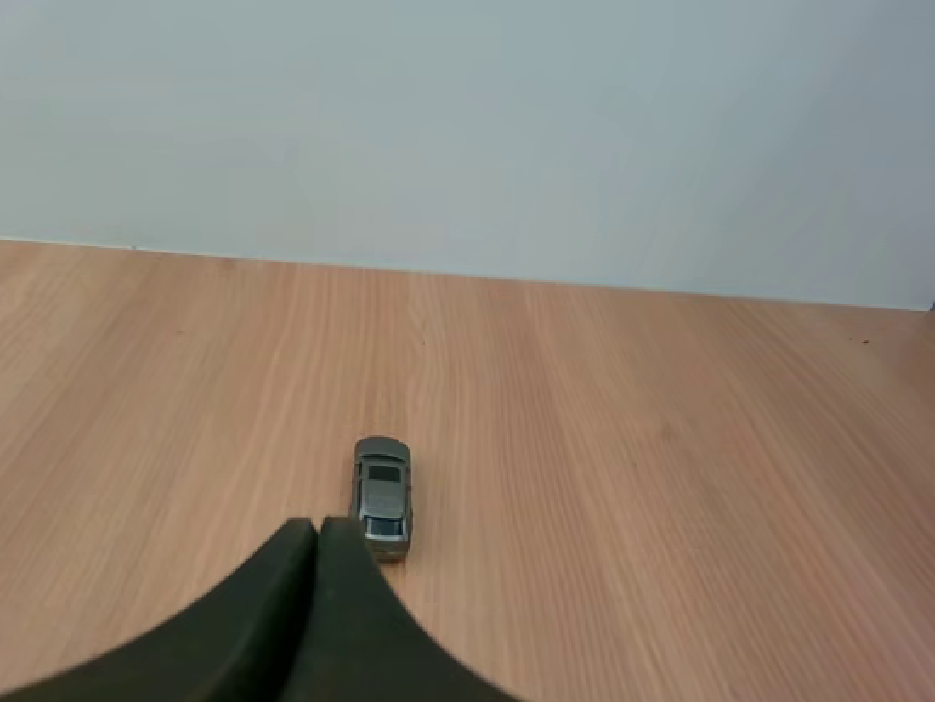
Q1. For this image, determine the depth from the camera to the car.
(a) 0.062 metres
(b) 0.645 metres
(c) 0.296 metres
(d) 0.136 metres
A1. c

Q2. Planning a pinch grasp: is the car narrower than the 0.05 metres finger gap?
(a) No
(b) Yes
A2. b

